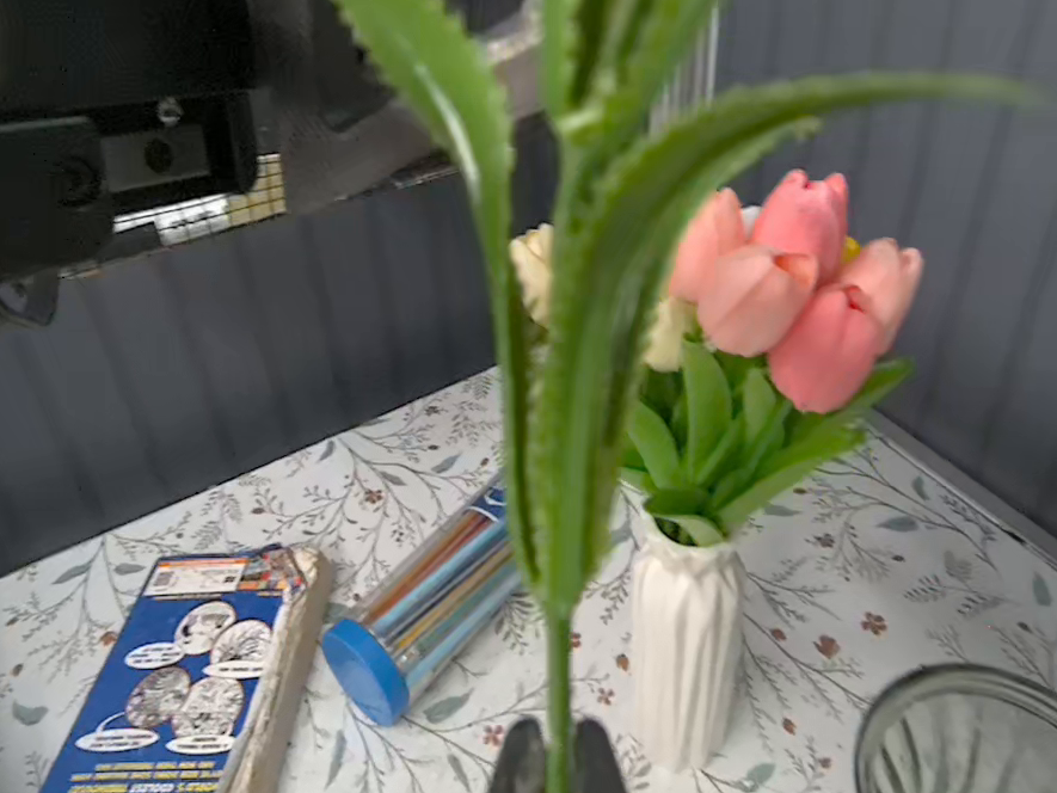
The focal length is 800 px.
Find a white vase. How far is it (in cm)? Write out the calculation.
Pixel: (686, 664)
Edges: (632, 635), (742, 635)
Span in the image = 742 - 632 = 110 px
Actual span ≈ 5.8 cm
Distance = focal length × actual span / span in the image = 800 × 5.8 / 110 = 42.2 cm
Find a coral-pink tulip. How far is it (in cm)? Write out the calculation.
Pixel: (757, 290)
Edges: (728, 352), (777, 251)
Span in the image = √((777 - 728)² + (352 - 251)²) = 112 px
Actual span ≈ 3.8 cm
Distance = focal length × actual span / span in the image = 800 × 3.8 / 112 = 27.1 cm
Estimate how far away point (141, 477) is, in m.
0.69
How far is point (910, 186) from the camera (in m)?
0.63
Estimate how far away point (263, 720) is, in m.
0.48
